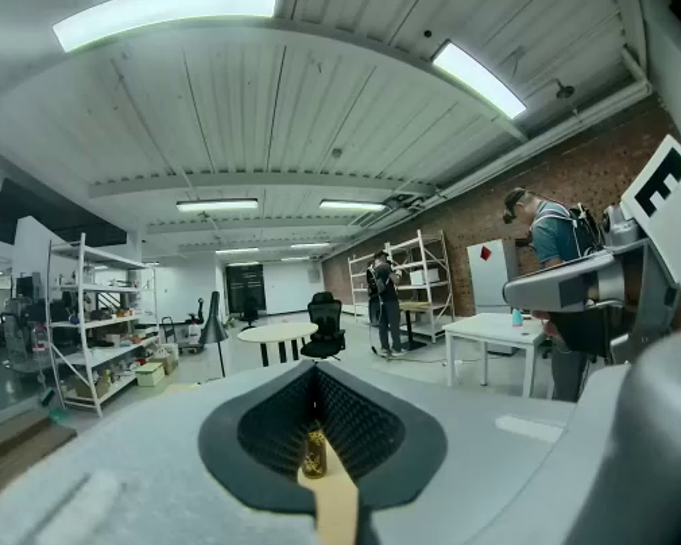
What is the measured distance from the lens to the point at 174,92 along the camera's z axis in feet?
2.932

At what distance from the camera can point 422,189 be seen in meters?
3.311

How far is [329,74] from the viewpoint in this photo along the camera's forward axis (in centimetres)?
117.0

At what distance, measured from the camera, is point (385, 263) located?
2.903m

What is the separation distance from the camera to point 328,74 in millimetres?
1168

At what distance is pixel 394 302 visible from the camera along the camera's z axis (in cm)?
291.9

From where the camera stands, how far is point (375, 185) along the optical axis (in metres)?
2.974

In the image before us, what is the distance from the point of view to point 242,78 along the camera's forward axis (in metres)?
1.019

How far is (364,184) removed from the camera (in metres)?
2.899
